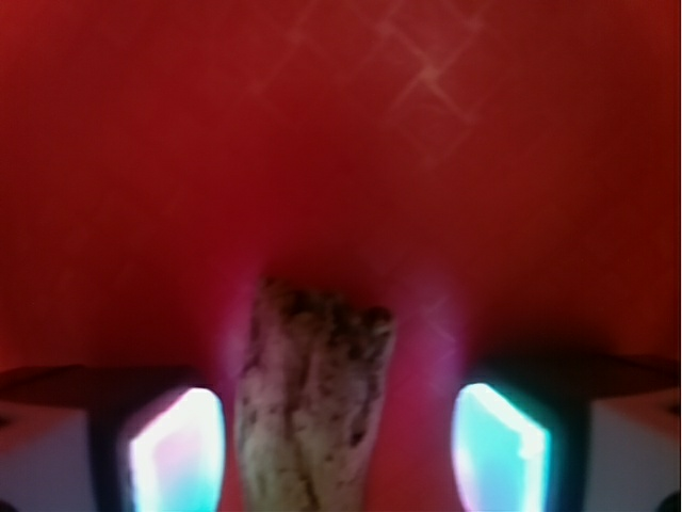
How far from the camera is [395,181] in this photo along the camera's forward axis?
0.209 feet

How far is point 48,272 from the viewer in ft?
0.231

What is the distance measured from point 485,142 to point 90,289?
8.3cm

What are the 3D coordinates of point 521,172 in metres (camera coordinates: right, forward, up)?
(0.036, 0.062, 0.016)

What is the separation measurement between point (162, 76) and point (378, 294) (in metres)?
0.057

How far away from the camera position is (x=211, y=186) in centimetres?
6.5

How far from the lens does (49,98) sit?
61 mm

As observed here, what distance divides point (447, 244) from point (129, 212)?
61 millimetres

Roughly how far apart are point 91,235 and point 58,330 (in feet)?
0.082

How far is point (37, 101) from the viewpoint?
0.200 feet

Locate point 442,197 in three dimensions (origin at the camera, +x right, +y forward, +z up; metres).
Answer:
(0.022, 0.064, 0.012)

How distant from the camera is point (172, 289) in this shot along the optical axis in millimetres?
71

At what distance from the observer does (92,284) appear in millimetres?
71

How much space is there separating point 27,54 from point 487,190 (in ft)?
0.293

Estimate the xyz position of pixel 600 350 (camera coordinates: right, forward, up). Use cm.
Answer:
(5.9, 7.1, -1.9)

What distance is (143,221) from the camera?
0.221 ft

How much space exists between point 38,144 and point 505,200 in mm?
89

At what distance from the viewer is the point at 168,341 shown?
7.4cm
